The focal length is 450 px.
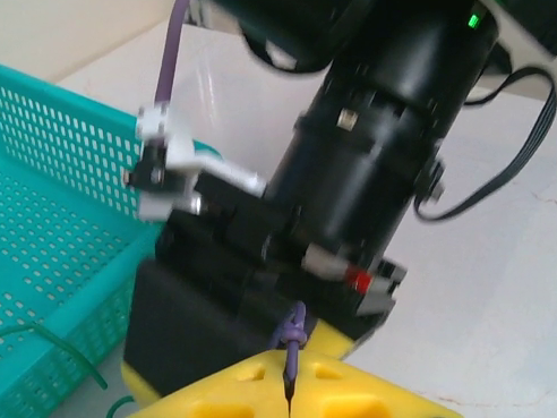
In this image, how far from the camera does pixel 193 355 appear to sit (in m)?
0.140

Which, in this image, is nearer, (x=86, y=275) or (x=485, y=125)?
(x=86, y=275)

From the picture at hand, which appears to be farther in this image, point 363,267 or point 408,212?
point 408,212

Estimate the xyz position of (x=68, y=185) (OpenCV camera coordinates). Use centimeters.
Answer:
(-20.3, -2.3, 43.2)

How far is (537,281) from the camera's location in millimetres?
357

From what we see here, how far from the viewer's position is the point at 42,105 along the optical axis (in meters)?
0.398

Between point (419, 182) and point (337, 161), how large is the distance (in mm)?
34

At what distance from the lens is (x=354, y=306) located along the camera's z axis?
165 mm

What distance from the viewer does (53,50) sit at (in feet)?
1.970

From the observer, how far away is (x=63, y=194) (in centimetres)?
43.6

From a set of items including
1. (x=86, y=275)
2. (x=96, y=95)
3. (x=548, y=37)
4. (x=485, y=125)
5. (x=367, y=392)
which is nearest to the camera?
(x=367, y=392)

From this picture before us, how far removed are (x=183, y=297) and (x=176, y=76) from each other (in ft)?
1.745

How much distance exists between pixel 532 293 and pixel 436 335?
0.303ft

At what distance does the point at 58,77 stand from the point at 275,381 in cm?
65.8

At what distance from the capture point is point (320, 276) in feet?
0.533

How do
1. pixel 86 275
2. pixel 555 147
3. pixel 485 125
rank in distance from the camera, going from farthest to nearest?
pixel 485 125 → pixel 555 147 → pixel 86 275

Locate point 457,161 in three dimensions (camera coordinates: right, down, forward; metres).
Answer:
(0.190, -0.051, 0.469)

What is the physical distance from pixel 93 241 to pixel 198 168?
0.765ft

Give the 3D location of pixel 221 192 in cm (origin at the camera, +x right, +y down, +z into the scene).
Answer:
(-2.0, -0.6, 15.6)

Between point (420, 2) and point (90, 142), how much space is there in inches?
12.26

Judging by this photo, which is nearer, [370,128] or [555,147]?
[370,128]

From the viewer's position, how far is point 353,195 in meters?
0.158

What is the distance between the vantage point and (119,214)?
0.406m
